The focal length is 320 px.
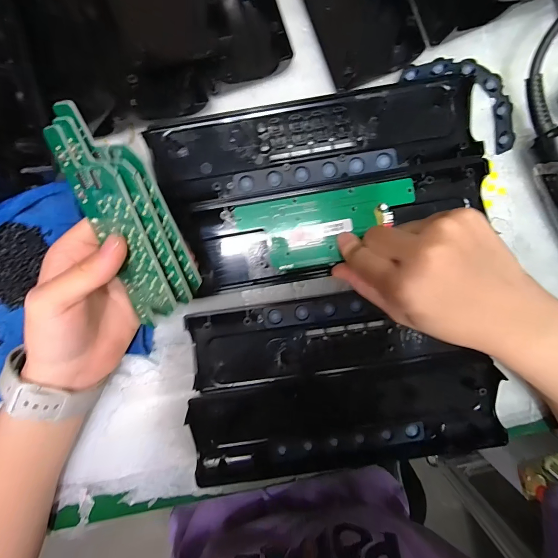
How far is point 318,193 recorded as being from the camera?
24.9 cm

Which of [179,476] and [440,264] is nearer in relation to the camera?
[440,264]

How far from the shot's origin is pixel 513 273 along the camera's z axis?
0.188m

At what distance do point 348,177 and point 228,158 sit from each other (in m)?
0.095

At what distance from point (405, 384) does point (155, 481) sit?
22.6 cm

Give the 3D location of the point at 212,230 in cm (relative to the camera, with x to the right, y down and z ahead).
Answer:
(-5.2, -3.7, 25.0)

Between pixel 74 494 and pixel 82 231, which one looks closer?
pixel 82 231

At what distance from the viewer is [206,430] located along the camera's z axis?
10.36 inches

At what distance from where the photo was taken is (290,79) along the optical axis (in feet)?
0.836

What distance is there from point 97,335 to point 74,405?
5.2cm

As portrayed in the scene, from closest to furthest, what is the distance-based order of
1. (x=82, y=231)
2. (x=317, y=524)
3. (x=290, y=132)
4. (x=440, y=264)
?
(x=440, y=264), (x=82, y=231), (x=290, y=132), (x=317, y=524)

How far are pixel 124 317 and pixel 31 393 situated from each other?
0.227 ft

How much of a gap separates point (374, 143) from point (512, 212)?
12.4 centimetres

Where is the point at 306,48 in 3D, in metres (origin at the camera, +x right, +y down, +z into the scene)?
(0.021, -0.180, 0.251)

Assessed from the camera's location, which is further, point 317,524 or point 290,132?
point 317,524

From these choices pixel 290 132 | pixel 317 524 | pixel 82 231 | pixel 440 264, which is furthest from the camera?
pixel 317 524

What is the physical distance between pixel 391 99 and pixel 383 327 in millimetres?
178

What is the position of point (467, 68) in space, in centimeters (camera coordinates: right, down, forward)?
(14.3, -15.9, 24.4)

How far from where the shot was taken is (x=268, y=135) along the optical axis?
0.250m

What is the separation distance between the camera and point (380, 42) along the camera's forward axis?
0.246m

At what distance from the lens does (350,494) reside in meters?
0.376

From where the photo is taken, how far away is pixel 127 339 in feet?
0.779

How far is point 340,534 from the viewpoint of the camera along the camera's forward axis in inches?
10.27
